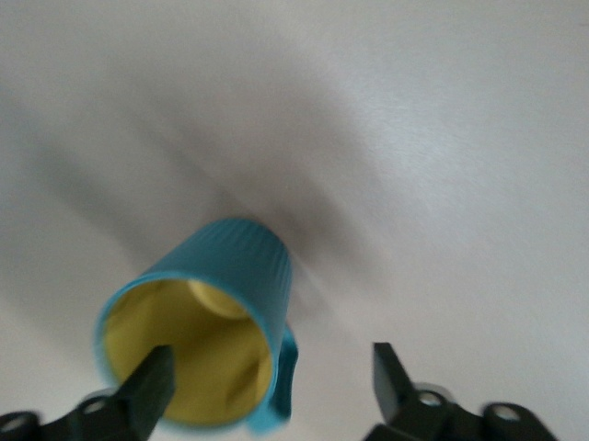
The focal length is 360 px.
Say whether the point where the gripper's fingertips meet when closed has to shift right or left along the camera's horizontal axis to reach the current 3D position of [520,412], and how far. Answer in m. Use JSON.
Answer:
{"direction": "right", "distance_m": 0.071}

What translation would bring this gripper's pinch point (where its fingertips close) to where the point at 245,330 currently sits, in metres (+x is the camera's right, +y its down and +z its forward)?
(-0.022, 0.009, 0.061)

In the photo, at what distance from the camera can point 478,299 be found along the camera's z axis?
0.23 meters

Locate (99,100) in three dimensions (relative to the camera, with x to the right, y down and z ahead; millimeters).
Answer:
(-124, -77, 223)

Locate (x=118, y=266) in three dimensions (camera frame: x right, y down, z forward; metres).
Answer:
(-0.128, 0.032, 0.254)

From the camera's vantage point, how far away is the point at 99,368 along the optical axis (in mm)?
281

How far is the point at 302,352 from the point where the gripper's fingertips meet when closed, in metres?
0.10

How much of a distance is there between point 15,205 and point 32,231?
21mm

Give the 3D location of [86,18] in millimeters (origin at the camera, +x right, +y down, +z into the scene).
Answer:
(-125, -121, 210)

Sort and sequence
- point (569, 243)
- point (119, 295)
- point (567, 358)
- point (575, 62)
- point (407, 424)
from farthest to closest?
point (567, 358), point (569, 243), point (575, 62), point (119, 295), point (407, 424)

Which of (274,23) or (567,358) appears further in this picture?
(567,358)

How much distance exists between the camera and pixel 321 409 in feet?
0.89

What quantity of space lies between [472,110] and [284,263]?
142mm

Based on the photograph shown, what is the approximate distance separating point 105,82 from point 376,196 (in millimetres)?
183

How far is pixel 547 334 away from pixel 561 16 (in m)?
0.19

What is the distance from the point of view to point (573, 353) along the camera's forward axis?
23.8 centimetres

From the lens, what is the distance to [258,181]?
227mm

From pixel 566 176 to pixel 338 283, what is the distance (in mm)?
151

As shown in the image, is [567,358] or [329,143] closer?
[329,143]

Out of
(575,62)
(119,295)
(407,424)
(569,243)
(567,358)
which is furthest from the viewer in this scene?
(567,358)

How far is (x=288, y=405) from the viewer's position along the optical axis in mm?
182

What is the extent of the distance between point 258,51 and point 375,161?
94 mm

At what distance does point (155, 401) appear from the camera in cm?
13.2

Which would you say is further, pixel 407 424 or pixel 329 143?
pixel 329 143

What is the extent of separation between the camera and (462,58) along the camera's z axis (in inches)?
7.73

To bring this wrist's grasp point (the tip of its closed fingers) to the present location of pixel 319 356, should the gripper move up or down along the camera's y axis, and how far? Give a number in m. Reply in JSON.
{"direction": "down", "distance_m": 0.038}

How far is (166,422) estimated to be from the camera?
0.16 metres
